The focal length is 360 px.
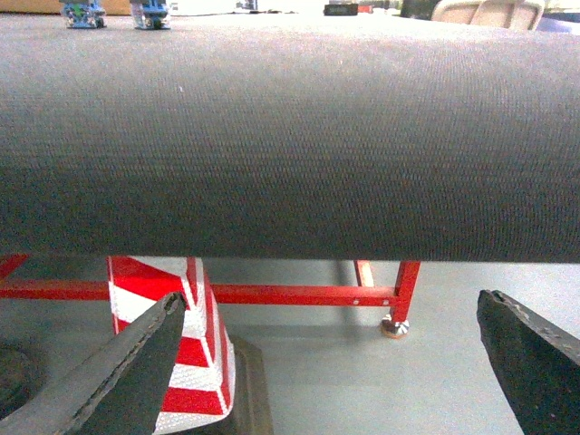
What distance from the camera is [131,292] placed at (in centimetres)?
56.8

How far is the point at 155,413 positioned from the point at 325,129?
11.2 cm

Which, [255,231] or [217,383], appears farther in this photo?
[217,383]

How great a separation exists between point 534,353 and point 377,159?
0.08 meters

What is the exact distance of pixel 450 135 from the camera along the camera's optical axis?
5.74 inches

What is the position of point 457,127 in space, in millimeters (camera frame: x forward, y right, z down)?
(148, 66, -40)

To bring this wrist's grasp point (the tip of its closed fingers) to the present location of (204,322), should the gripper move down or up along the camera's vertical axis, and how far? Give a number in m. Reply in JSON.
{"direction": "down", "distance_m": 0.152}

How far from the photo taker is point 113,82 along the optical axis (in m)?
0.17

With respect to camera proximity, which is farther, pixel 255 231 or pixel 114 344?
pixel 255 231

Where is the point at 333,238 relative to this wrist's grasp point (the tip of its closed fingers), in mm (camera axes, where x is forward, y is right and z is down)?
(48, 6, -17)

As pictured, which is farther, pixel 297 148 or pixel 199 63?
pixel 199 63

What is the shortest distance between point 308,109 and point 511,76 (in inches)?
4.21

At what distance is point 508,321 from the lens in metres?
0.09

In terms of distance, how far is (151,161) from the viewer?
0.463ft

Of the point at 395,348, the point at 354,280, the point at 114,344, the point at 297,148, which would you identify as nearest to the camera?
the point at 114,344

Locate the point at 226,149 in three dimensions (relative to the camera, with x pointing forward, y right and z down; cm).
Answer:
(14.2, -2.8, -2.9)

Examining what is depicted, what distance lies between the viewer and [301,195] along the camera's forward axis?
141 mm

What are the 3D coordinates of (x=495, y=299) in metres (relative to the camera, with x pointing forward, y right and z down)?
(0.094, 0.052, 0.020)

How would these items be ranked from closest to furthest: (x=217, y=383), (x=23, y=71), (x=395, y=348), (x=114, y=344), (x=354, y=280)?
(x=114, y=344) → (x=23, y=71) → (x=217, y=383) → (x=395, y=348) → (x=354, y=280)

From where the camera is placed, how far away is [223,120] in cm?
14.8

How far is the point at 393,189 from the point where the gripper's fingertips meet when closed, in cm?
6.1

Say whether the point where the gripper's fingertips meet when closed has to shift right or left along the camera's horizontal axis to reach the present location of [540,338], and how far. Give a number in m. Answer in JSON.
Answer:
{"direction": "right", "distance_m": 0.045}

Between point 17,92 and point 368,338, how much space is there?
0.99 meters

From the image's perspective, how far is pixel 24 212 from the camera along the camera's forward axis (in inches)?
5.68

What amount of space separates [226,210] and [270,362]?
2.888 ft

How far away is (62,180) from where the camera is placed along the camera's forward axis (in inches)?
5.55
